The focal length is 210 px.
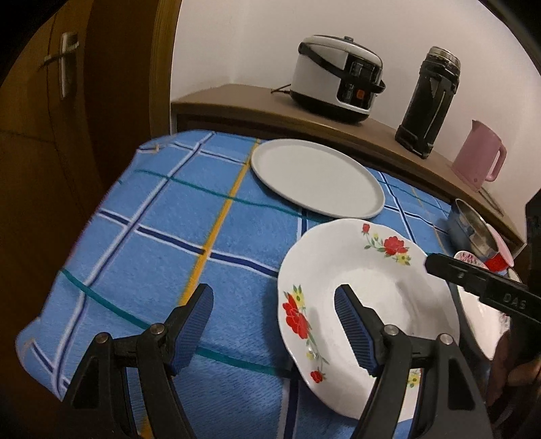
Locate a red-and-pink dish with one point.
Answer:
(497, 260)

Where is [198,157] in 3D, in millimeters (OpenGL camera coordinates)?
(-101, 104, -260)

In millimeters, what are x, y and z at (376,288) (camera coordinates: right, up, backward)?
(94, -50, -164)

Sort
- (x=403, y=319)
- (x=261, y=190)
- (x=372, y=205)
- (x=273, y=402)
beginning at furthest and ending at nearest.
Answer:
(x=372, y=205) > (x=261, y=190) > (x=403, y=319) > (x=273, y=402)

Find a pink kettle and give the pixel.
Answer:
(477, 158)

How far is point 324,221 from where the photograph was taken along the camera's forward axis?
22.1 cm

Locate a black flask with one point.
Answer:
(429, 101)

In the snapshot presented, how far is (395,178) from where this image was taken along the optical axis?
14.32 inches

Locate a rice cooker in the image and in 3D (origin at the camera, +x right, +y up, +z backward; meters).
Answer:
(338, 80), at (0.136, 0.313, -0.327)

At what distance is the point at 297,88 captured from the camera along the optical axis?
15.33 inches

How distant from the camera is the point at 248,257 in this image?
16.9 centimetres

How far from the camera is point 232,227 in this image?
189 mm

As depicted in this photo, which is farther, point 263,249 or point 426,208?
point 426,208

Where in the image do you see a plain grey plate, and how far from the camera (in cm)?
(314, 176), 28.2 cm

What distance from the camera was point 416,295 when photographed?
158mm

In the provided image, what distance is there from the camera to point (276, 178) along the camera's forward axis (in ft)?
0.840

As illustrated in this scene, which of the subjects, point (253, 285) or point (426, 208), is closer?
point (253, 285)

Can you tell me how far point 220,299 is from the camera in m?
0.138

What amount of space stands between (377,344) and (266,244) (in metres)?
0.131

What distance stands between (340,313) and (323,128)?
0.350 metres

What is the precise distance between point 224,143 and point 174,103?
185 millimetres

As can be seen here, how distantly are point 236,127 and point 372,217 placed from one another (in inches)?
11.95
